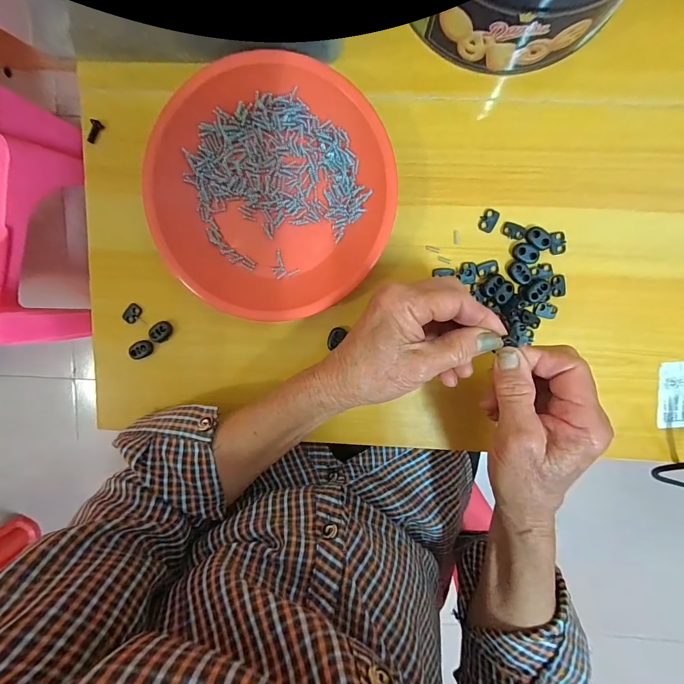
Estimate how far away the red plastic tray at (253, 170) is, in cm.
28.1
